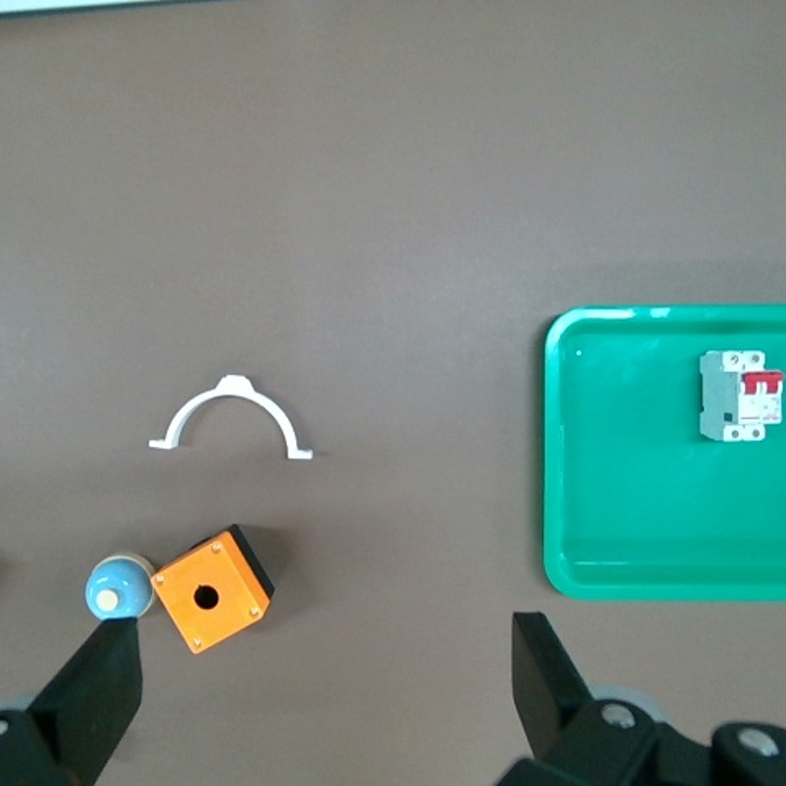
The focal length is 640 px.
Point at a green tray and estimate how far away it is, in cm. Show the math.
Location: (664, 511)
Edges: (715, 307), (715, 598)
Span in the image = 598 − 307 = 291 px
Actual span ≈ 26.3 cm
Distance from the camera = focal length × actual span ÷ span in the image = 640 × 26.3 ÷ 291 = 57.8 cm
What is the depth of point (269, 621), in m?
0.61
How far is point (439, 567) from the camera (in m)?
0.60
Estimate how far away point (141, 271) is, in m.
0.60
